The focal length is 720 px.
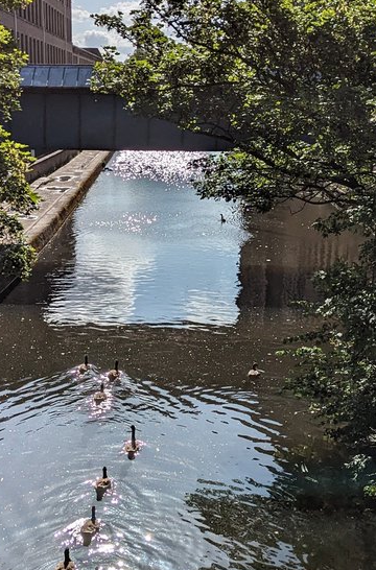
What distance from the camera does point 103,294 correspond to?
21.4m

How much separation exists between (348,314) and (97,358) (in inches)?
317

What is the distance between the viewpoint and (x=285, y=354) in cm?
1446

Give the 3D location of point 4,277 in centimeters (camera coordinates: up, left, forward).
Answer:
(24, 563, 2181)

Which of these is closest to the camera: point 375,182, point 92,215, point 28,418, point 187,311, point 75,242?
point 375,182

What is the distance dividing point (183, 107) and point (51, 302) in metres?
11.0

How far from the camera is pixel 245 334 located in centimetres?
1750

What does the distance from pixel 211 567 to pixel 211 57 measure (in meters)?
6.87

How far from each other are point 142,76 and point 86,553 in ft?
22.3

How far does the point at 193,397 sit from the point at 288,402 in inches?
69.8

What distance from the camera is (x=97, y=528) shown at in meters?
8.91

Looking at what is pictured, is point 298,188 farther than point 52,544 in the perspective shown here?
Yes

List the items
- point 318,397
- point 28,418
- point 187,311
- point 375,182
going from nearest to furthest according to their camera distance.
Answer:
point 375,182
point 318,397
point 28,418
point 187,311

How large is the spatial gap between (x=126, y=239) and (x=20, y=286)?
29.2 ft

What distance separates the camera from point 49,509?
375 inches

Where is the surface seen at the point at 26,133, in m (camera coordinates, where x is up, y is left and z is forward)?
(7.79, 8.29, 36.53)

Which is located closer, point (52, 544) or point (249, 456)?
point (52, 544)

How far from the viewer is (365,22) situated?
351 inches

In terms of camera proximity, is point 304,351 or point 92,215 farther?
point 92,215

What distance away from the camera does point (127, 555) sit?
28.0ft

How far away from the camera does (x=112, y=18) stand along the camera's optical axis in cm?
1080

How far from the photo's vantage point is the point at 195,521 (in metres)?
9.38

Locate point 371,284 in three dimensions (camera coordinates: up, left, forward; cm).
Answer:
(1, -228, 913)
